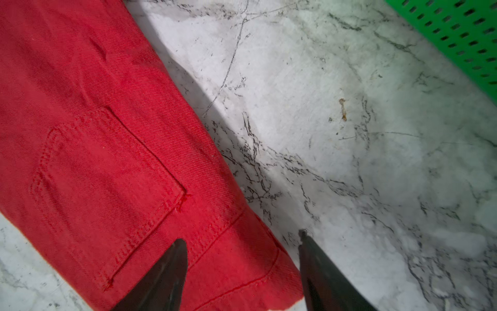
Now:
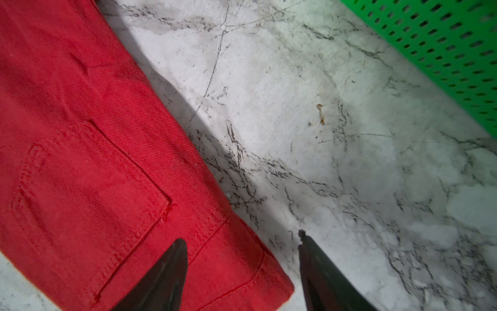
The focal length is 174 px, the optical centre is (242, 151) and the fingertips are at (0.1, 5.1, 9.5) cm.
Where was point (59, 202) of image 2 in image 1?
[76, 186]
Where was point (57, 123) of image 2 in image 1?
[75, 108]
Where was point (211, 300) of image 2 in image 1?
[223, 293]
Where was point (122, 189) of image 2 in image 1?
[137, 177]
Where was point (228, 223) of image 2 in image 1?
[244, 216]
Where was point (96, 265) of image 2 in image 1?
[110, 250]
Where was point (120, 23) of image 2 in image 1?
[139, 9]
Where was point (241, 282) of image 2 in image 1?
[255, 277]
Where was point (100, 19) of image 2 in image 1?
[120, 4]
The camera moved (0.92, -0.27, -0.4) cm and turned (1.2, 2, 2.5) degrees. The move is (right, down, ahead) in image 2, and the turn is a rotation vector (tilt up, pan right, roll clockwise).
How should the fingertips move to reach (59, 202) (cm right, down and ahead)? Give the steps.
Same point in image 1: (76, 186)
Lens distortion: small
Corrected for the turn = (76, 186) rotated by (-1.2, -2, -2.5) degrees = (65, 199)
Shift in x = 65 - 59 = 6 px, too small to triangulate
Estimated depth ~ 15.1 cm
Right of the camera ~ -15.9 cm
Down from the camera ~ 4.2 cm
Offset = (right, down, depth) - fingertips = (-15.9, 4.2, 15.1) - (0.1, 5.1, 9.5) = (-16.0, -0.9, 5.6) cm
Would the fingertips close on that exact spot? no
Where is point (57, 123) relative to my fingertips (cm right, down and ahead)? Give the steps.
Same point in image 1: (75, 108)
Lens distortion: small
Corrected for the turn = (75, 108) rotated by (-1.2, -2, -2.5) degrees = (62, 118)
Shift in x = 62 - 57 = 5 px, too small to triangulate
Estimated depth ~ 15.3 cm
Right of the camera ~ -16.3 cm
Down from the camera ~ -2.3 cm
Offset = (right, down, depth) - fingertips = (-16.3, -2.3, 15.3) - (0.1, 5.1, 9.5) = (-16.4, -7.4, 5.8) cm
Would the fingertips close on that exact spot? no
